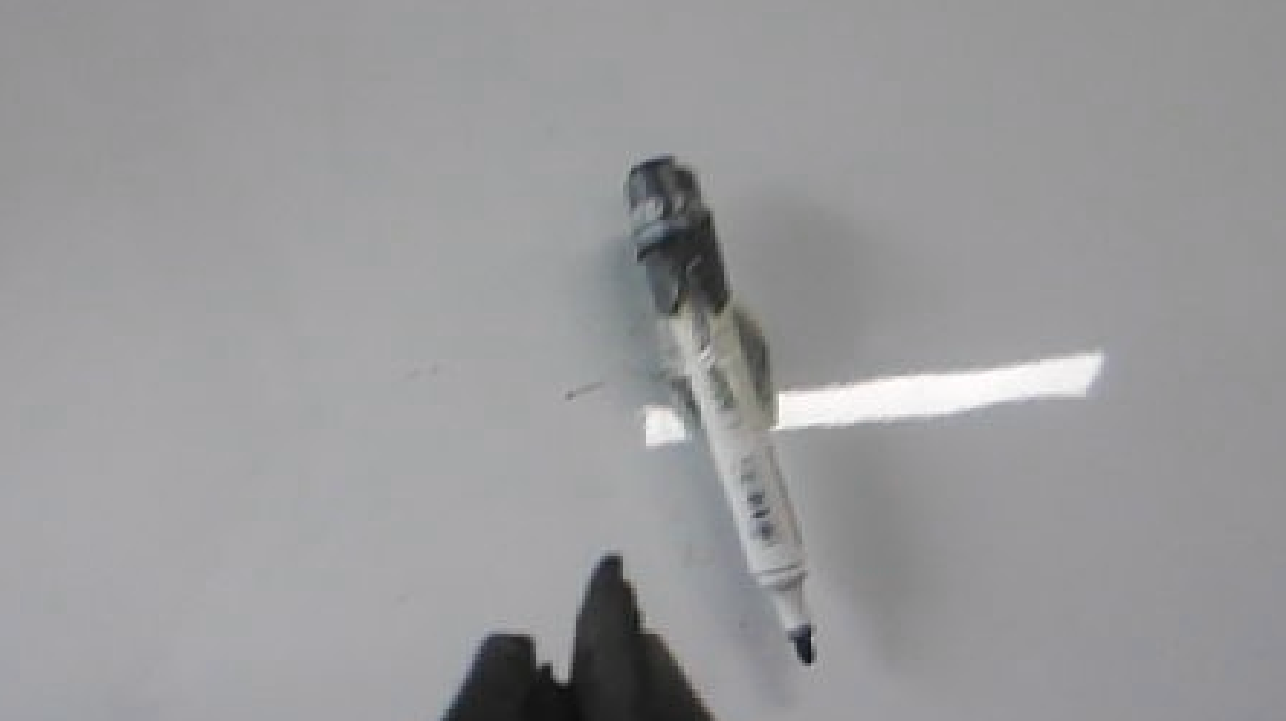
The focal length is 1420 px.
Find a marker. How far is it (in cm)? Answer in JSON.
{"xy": [713, 343], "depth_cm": 36.6}
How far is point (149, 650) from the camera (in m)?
0.384
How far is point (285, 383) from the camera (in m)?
0.391
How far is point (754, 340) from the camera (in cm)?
38.6
